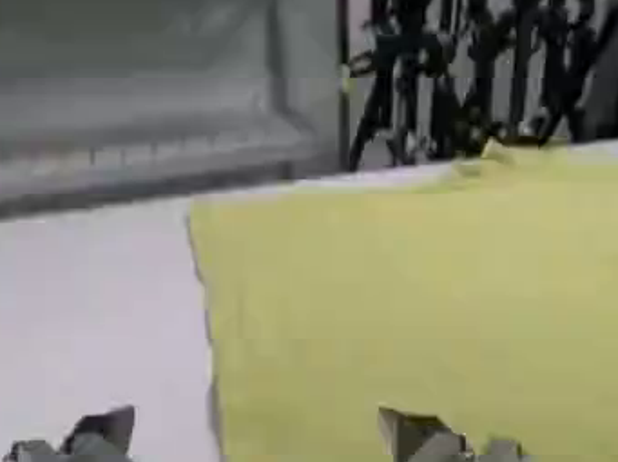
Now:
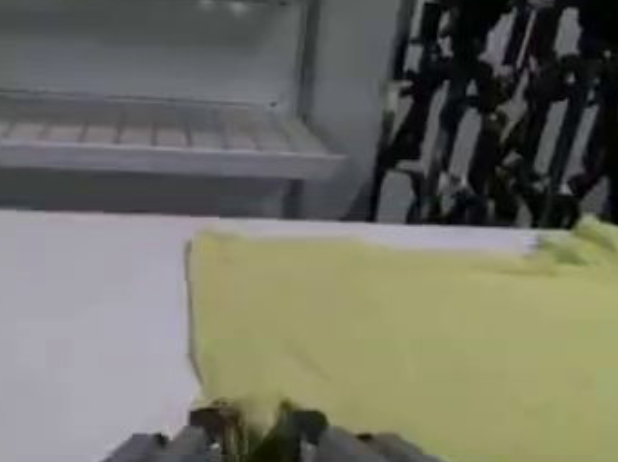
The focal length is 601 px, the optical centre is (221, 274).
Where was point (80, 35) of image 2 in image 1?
[76, 74]
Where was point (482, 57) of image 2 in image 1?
[426, 28]
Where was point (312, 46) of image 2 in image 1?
[278, 46]
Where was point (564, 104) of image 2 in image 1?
[510, 55]
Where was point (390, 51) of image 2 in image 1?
[335, 39]
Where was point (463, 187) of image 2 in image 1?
[429, 143]
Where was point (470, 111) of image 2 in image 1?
[421, 77]
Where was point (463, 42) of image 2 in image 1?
[407, 19]
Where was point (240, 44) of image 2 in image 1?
[214, 56]
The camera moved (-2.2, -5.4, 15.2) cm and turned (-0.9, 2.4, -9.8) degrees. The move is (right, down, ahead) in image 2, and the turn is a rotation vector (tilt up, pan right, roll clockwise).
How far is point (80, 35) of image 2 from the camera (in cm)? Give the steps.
In image 1: (76, 74)
Lens distortion: small
With the camera's turn undone = (76, 74) rotated by (0.9, -2.4, 9.8) degrees = (86, 37)
Shift in x = 86 - 80 = 6 px, too small to triangulate
Estimated depth ~ 117.0 cm
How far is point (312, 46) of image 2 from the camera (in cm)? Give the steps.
In image 1: (278, 46)
Lens distortion: small
With the camera's turn undone = (278, 46) rotated by (0.9, -2.4, 9.8) degrees = (292, 47)
Shift in x = 292 - 312 = -20 px
Pixels from centre = 292 - 221 = 71 px
Depth = (focal length * move right - pixels from centre * move ahead) / shift = (601 * (-2.2) - 71 * 15.2) / (-20) = (-1322.2 - 1079.2) / (-20) = -2401.4 / (-20) = 120.1 cm
